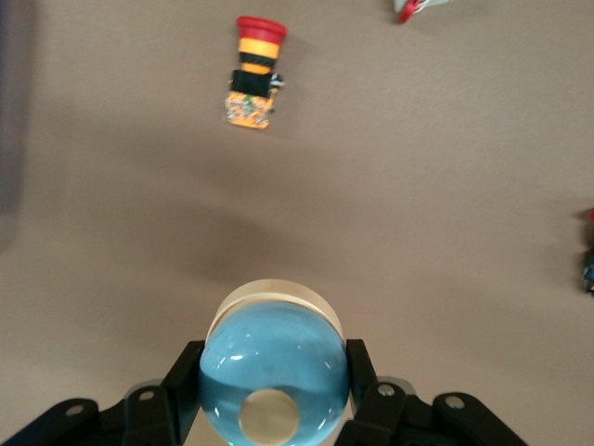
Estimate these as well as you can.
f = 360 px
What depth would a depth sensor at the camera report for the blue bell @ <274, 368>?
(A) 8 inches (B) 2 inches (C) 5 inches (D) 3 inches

C

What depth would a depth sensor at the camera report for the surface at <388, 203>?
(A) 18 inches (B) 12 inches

B

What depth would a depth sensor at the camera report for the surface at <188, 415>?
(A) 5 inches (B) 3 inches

A

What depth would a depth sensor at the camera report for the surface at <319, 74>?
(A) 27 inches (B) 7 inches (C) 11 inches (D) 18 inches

C

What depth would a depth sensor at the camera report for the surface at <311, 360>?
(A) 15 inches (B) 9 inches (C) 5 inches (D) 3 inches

C

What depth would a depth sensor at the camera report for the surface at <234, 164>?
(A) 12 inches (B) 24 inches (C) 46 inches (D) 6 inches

A

